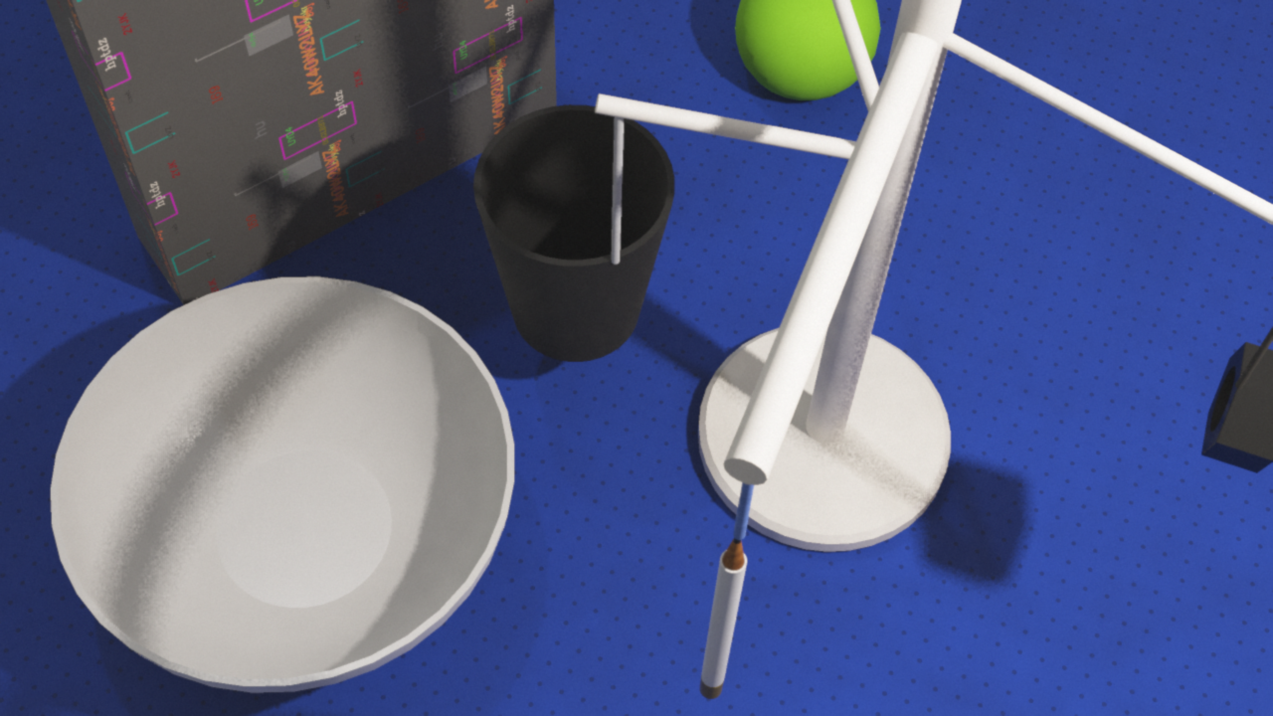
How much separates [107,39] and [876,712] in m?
0.430

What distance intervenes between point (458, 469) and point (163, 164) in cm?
19.0

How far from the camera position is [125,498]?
76.7 centimetres

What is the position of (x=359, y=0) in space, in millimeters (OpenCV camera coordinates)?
(-123, -158, 757)

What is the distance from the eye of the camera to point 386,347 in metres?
0.799

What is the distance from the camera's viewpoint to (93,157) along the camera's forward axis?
894 mm

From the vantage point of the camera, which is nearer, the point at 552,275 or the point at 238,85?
the point at 552,275

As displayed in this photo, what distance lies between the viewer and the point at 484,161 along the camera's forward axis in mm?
722

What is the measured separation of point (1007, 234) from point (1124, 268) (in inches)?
2.40

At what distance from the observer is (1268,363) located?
1.959 ft

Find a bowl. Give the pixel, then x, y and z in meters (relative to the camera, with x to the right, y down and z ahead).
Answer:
(283,483), at (-0.164, 0.058, 0.794)

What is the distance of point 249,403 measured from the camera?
805mm

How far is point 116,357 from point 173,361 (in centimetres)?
3.1

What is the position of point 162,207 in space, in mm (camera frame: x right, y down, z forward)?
(-216, -69, 780)

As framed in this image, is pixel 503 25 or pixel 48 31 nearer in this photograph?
pixel 503 25

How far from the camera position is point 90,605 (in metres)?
0.698

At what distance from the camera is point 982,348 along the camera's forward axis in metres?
0.847

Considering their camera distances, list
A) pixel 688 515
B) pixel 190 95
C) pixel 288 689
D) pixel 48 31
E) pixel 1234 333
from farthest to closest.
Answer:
pixel 48 31 > pixel 1234 333 > pixel 688 515 > pixel 190 95 > pixel 288 689
